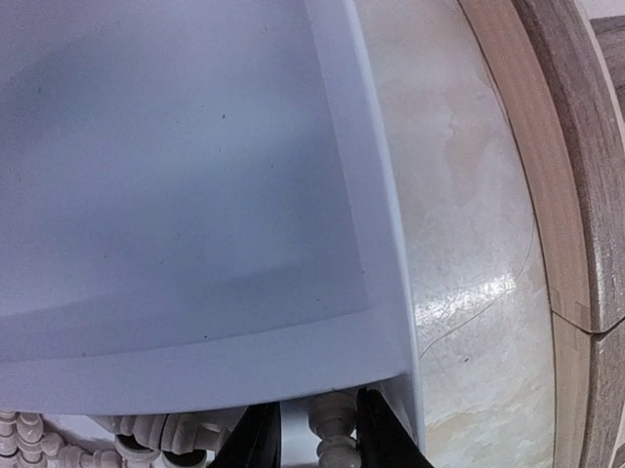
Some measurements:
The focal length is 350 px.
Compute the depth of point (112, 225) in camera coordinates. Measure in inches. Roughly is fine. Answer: 3 inches
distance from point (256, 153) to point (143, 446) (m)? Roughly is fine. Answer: 0.10 meters
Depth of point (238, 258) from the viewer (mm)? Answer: 90 millimeters
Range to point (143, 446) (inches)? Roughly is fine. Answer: 4 inches
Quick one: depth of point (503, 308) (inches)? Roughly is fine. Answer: 4 inches
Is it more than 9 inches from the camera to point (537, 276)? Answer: no
